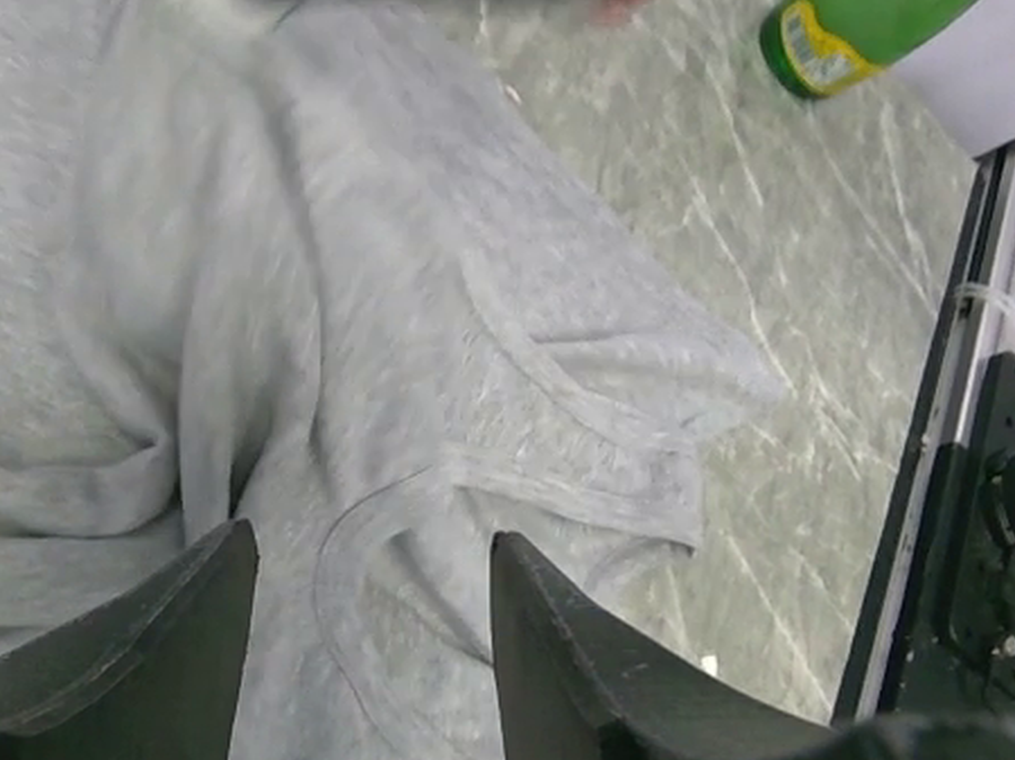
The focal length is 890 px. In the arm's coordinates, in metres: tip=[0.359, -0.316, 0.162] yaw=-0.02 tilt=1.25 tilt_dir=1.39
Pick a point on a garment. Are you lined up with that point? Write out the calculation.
Garment: at (89, 258)
Where the gripper would land, going straight down: (181, 634)
Offset right in the image ≈ -0.042 m
Offset up in the image ≈ 0.115 m
Image right, in the arm's axes = (cos(yaw), sin(yaw)) = (cos(-0.02), sin(-0.02)) = (1.000, -0.020)
Image up, in the arm's axes = (-sin(yaw), cos(yaw)) = (0.020, 1.000)
Move = offset right × image right + offset up × image up = -0.042 × (1.000, -0.020) + 0.115 × (0.020, 1.000) = (-0.040, 0.116) m
Goal = tip + move = (0.359, -0.316) + (-0.040, 0.116) = (0.319, -0.200) m
Distance to move = √((-0.040)² + 0.116²) = 0.123 m
Lined up (within 0.02 m)? 0.123 ≥ 0.02, so no
